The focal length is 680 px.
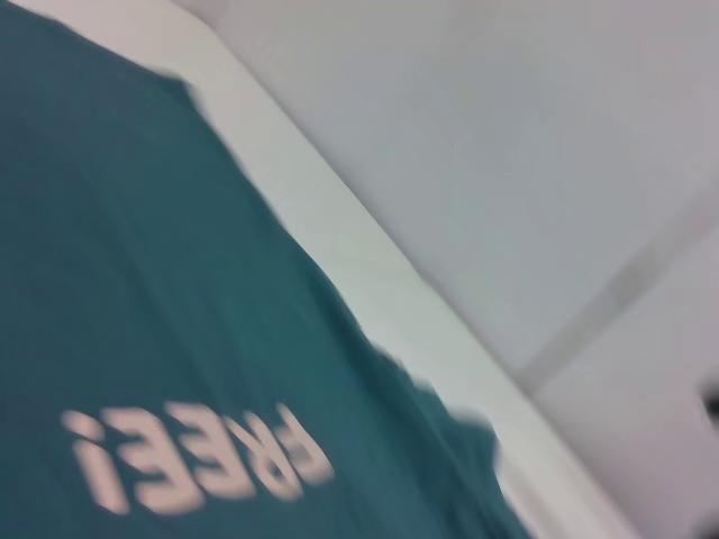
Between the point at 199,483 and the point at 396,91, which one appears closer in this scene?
the point at 199,483

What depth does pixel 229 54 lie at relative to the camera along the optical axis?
3.716 ft

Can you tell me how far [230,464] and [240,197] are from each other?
1.164ft

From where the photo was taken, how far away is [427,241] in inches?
38.57

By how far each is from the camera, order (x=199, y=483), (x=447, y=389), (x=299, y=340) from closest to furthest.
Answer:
(x=199, y=483)
(x=299, y=340)
(x=447, y=389)

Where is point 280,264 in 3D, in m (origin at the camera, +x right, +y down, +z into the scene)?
(-0.066, -0.009, 0.623)

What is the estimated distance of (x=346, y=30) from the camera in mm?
1053

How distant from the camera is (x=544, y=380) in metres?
0.878

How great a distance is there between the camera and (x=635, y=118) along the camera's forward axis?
0.842 meters

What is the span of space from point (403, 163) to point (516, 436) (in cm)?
43.9

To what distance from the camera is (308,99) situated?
42.86 inches

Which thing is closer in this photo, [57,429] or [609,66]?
[57,429]

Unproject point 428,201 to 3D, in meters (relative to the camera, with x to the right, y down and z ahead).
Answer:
(0.110, -0.105, 0.983)

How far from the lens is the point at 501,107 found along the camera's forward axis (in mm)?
930

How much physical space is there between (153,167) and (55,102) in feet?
0.291

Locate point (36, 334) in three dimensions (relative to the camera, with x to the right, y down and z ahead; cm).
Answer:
(-15.8, 3.0, 34.5)

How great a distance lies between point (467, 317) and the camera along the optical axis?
93.8 cm

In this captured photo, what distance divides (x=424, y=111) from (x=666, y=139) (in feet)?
1.071

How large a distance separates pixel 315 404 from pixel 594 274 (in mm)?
504

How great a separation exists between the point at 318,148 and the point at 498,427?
0.542 m

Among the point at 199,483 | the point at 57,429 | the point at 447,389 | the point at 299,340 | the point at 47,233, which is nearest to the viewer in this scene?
the point at 57,429

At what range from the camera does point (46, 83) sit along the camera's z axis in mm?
565

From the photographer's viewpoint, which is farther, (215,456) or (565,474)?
(565,474)
